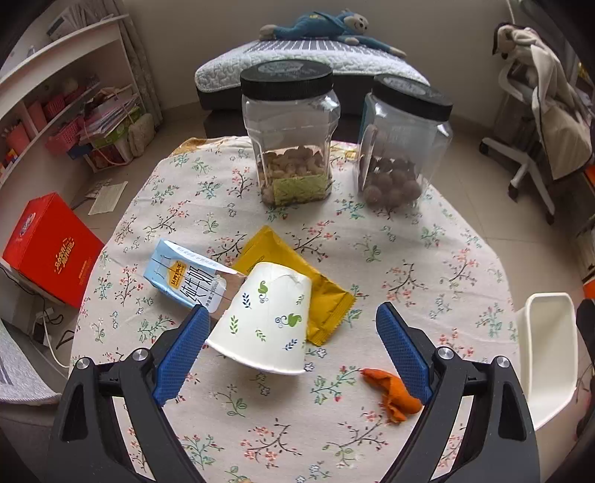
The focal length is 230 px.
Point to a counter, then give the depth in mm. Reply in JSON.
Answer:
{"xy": [428, 260], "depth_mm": 243}

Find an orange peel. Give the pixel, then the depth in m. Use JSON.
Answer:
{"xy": [391, 394], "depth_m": 0.152}

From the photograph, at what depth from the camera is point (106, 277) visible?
0.245 meters

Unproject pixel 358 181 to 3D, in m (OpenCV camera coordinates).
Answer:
(0.086, -0.086, 0.286)

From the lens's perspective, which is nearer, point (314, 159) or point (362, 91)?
point (314, 159)

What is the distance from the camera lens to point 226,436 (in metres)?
0.154

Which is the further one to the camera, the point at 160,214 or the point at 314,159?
the point at 160,214

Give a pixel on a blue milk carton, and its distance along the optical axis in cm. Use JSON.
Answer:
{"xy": [186, 275], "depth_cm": 20.6}

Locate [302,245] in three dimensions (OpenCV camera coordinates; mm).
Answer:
(10, -1, 256)

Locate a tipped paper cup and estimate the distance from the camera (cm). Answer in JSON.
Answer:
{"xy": [266, 320], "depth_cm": 16.0}

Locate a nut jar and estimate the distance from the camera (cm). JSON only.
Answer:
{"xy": [292, 138], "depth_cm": 20.7}

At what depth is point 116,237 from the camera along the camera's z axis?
0.288m

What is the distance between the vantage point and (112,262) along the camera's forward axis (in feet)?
0.847

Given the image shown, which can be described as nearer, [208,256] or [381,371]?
[381,371]

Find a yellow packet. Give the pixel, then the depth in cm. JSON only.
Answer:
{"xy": [327, 297], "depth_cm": 20.7}

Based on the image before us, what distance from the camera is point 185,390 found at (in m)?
0.177

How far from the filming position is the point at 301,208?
0.945 feet

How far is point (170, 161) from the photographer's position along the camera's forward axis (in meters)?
0.358

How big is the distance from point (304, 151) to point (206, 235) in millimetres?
153

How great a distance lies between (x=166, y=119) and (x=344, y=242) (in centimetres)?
127.3

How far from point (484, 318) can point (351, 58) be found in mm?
526

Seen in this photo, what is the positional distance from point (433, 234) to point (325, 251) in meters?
0.146

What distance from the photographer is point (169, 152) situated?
0.848 metres
